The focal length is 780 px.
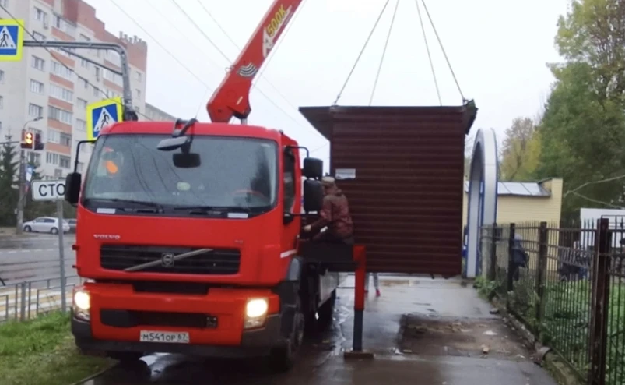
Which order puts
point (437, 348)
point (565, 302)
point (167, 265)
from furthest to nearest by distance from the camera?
1. point (437, 348)
2. point (565, 302)
3. point (167, 265)

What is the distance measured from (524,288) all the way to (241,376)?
16.5 ft

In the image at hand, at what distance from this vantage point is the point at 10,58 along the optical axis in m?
14.9

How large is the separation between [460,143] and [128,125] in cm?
441

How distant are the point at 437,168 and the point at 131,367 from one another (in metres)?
4.63

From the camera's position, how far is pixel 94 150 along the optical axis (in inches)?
306

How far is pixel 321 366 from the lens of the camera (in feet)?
29.1

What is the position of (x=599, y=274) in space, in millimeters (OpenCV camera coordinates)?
(2508, 717, 6713)

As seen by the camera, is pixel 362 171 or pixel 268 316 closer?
pixel 268 316

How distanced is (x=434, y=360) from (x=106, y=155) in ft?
14.8

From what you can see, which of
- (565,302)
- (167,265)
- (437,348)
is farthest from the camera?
(437,348)

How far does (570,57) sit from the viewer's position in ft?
131

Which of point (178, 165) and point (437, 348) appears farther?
point (437, 348)

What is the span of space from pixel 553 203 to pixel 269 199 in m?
26.9

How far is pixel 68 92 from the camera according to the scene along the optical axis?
7231 cm

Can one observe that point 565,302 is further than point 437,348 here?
No

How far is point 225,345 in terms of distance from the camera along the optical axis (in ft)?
24.1

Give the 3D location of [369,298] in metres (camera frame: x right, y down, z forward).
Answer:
(1.19, 2.22, 16.17)

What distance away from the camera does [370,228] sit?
10521mm

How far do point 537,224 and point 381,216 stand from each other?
7.35ft

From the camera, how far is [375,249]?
1054 cm

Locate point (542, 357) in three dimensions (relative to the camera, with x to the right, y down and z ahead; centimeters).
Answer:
(274, 197, 919)

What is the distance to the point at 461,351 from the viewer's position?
32.7 feet
